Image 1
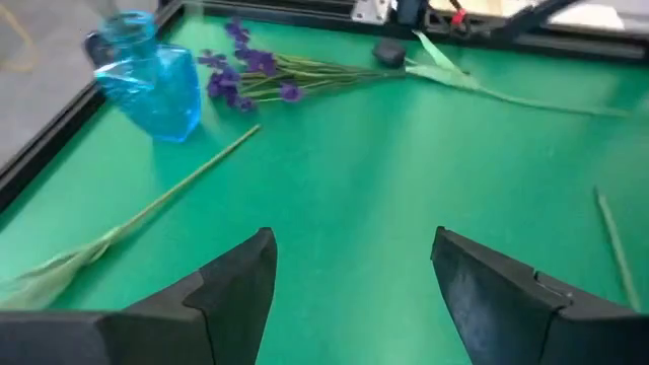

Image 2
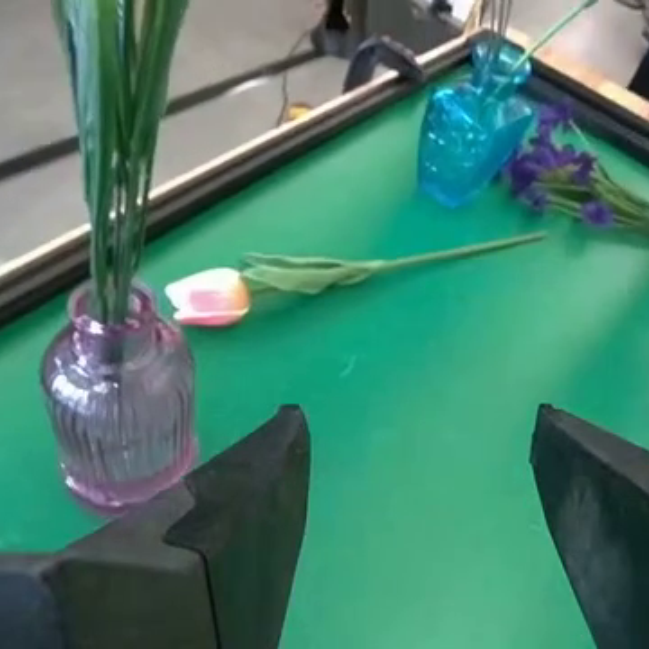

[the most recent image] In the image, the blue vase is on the right.
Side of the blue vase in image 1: left.
